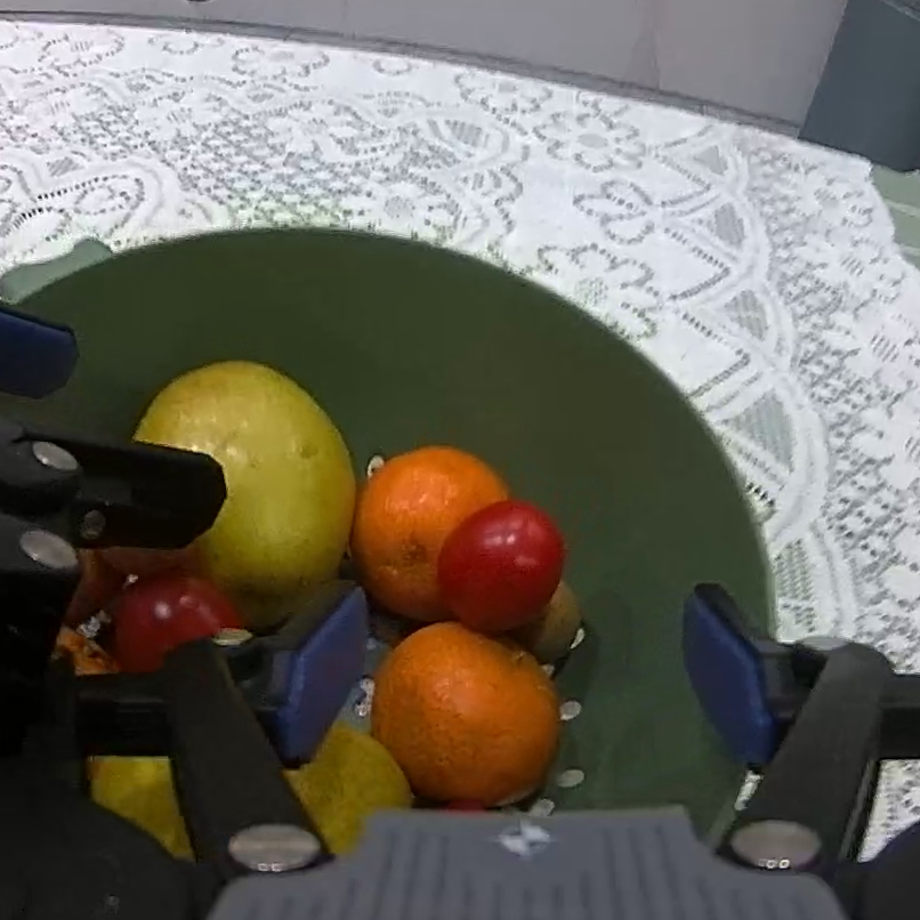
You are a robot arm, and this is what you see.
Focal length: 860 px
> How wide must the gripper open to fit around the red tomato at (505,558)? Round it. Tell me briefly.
3 centimeters or so.
